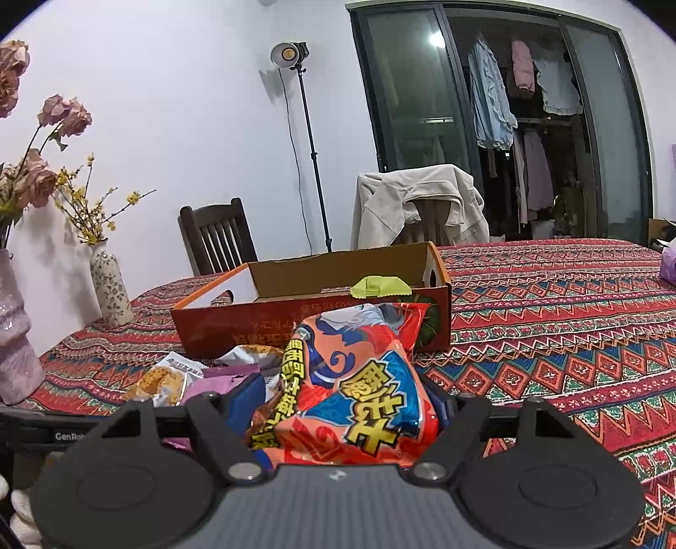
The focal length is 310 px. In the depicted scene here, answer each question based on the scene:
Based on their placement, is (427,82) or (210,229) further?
(427,82)

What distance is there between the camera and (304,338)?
0.153 meters

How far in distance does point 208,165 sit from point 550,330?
4.186 feet

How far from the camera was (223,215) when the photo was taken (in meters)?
1.182

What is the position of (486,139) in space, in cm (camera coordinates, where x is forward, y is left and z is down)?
(218.1, -124.6, -139.4)

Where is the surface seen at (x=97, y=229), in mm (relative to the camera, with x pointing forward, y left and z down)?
(516, 518, -163)

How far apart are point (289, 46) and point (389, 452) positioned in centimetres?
211.5

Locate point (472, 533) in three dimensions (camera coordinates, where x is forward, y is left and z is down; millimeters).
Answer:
(38, -22, 37)

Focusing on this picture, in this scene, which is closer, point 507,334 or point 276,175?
point 507,334

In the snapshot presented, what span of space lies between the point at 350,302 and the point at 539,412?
231mm

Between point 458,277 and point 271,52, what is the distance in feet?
6.119

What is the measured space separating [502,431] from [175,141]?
1224 millimetres

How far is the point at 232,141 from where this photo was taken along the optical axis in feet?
4.181

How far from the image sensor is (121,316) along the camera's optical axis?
1.874 ft

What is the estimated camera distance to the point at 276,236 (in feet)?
5.448

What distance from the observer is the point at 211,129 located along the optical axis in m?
1.124

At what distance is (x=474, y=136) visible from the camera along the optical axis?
1.758 metres

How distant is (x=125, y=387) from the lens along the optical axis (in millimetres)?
325

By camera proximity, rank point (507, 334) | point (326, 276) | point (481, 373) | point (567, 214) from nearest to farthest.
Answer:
point (481, 373) < point (507, 334) < point (326, 276) < point (567, 214)

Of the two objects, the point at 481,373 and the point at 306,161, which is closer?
the point at 481,373

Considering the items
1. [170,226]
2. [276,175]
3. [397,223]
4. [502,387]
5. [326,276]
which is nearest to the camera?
[502,387]

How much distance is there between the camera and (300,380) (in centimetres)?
12.7

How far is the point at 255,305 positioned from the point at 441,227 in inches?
43.25
